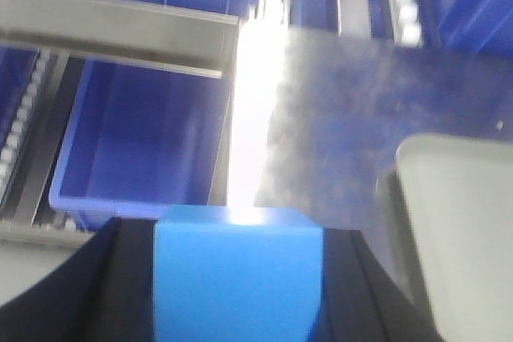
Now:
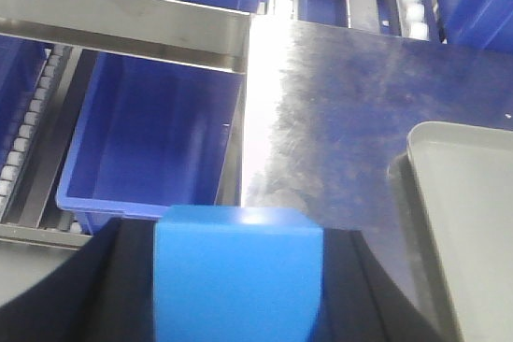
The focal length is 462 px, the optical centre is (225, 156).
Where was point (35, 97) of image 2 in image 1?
[27, 93]
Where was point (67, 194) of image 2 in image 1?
[60, 194]
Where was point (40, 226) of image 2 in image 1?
[34, 224]
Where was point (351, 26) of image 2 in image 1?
[342, 31]
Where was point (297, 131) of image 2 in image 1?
[285, 146]
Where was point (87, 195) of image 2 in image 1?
[80, 195]
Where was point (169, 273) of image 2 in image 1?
moved
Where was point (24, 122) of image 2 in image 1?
[16, 119]
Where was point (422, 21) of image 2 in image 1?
[415, 21]
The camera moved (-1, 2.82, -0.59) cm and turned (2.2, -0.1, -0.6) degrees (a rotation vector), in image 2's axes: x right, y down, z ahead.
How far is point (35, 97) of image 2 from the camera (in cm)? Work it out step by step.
Same point in image 1: (27, 93)
Lens distortion: small
Without the rotation = (27, 93) rotated by (-2.2, 0.1, 0.6) degrees = (29, 109)
Disparity in y = 109 - 97 = 12 px
Pixels from centre = 109 - 156 = -47 px
Depth = (focal length · move down - pixels from centre · move ahead) / disparity = (462 · 2.82 - (-47) · (-0.59)) / 12 = (1302.84 - 27.73) / 12 = 1275.11 / 12 = 106.3 cm
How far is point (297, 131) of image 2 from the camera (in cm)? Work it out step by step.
Same point in image 1: (285, 146)
Lens distortion: small
Without the rotation = (285, 146) rotated by (-2.2, 0.1, 0.6) degrees = (286, 164)
Disparity in y = 164 - 131 = 33 px
Pixels from centre = 164 - 156 = 8 px
Depth = (focal length · move down - pixels from centre · move ahead) / disparity = (462 · 2.82 - 8 · (-0.59)) / 33 = (1302.84 - (-4.72)) / 33 = 1307.56 / 33 = 39.6 cm
